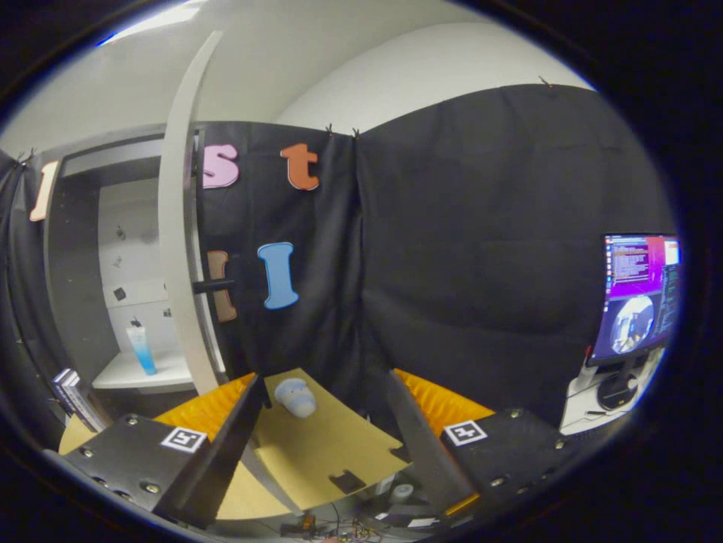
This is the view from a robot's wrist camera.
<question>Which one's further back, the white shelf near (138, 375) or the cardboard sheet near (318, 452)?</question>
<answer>cardboard sheet</answer>
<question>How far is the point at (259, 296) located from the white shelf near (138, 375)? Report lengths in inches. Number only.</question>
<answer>24.5</answer>
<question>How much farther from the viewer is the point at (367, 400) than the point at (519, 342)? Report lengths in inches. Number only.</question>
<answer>22.0</answer>
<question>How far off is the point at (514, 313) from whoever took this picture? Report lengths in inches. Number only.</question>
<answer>27.1</answer>
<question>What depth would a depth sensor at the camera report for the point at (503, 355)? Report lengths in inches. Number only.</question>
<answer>27.8</answer>
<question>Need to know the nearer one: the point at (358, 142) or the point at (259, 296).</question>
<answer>point at (259, 296)</answer>
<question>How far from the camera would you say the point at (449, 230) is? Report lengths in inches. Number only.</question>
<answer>33.9</answer>
